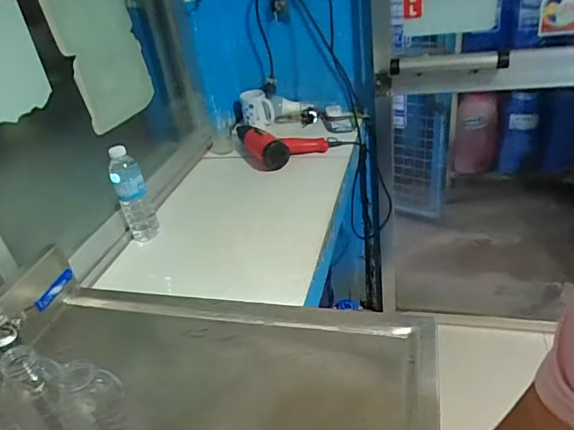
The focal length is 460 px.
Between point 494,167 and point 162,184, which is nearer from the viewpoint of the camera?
point 162,184

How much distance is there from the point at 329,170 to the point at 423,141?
117.0 cm

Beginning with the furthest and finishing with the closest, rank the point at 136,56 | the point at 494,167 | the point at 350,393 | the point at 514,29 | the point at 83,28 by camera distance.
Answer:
1. the point at 494,167
2. the point at 514,29
3. the point at 136,56
4. the point at 83,28
5. the point at 350,393

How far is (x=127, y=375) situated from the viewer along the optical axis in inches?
26.66

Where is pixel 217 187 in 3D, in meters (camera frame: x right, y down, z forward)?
(-0.180, -0.072, 1.192)

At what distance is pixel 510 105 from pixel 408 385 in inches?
84.45

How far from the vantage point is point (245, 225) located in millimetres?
1137

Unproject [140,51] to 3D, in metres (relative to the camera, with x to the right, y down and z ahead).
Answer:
(-0.349, -0.388, 1.095)

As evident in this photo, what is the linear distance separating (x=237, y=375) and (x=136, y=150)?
80.8cm

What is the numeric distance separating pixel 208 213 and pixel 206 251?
94mm

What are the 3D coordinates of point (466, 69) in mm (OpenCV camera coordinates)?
(491, -398, 1260)

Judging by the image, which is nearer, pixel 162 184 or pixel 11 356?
pixel 11 356

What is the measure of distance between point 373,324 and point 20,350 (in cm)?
44.1

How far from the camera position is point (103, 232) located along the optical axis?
0.928 meters

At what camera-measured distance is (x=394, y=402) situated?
0.562m

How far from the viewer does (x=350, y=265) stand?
1.747 m

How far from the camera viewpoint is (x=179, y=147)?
1.267 metres

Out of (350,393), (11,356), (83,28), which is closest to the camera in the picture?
(11,356)

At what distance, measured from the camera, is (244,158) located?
1.259 metres

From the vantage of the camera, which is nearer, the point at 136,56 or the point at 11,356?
the point at 11,356

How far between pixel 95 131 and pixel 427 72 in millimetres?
839

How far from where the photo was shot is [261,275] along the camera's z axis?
3.773ft

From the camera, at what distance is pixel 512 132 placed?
238.3 centimetres
